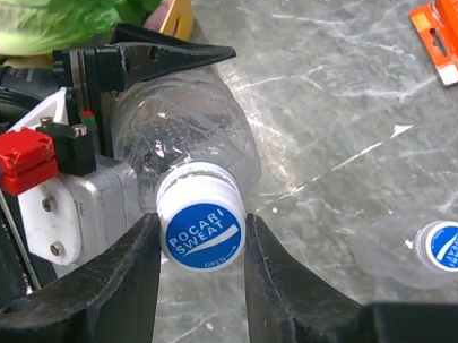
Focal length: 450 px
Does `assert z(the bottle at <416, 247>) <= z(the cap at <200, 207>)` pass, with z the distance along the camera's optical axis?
no
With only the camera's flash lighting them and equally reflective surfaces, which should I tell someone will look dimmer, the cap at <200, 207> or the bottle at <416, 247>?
the bottle
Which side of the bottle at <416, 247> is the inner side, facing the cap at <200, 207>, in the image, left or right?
left
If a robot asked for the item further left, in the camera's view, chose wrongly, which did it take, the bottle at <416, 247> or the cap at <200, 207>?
the bottle
